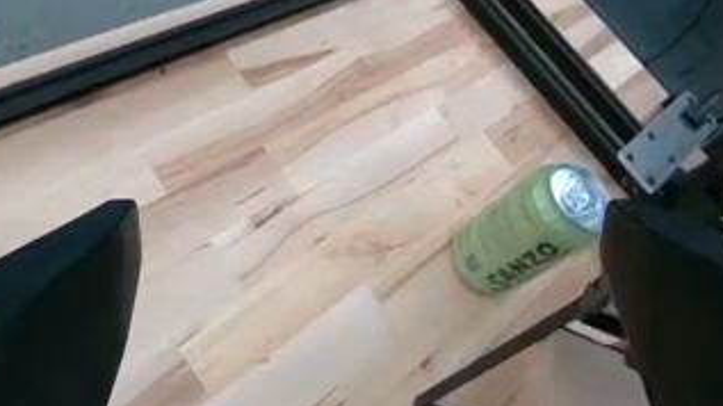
Prompt: Locate a green Sanzo can with one point. It may not be in the frame, in which case answer missing.
Response: (x=527, y=229)

